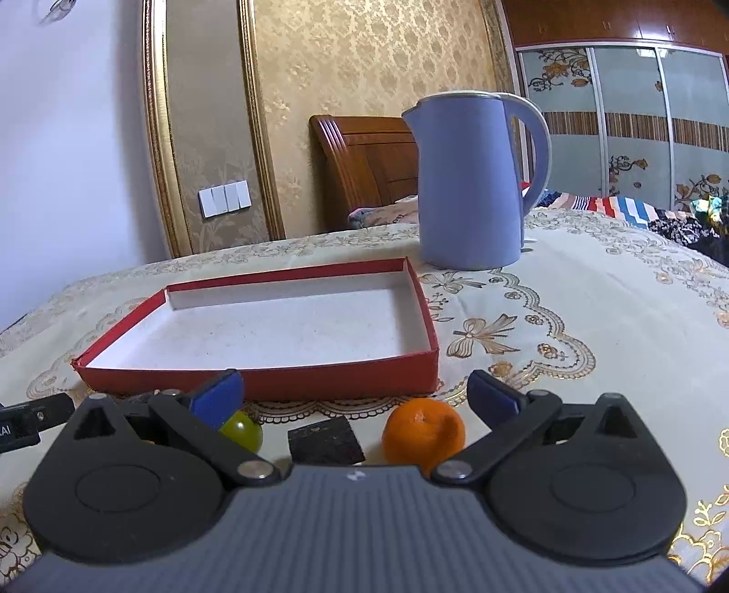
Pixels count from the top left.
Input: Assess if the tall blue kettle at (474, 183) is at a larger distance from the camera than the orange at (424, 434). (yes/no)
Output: yes
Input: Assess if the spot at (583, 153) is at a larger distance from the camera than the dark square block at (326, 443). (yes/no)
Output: yes
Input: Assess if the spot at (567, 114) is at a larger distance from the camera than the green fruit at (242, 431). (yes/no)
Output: yes
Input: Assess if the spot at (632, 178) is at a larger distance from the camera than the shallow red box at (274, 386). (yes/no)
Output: yes
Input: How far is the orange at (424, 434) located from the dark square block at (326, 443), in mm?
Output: Around 47 millimeters, point to point.
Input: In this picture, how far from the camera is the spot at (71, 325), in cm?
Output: The spot at (71, 325) sits about 41.2 centimeters away.
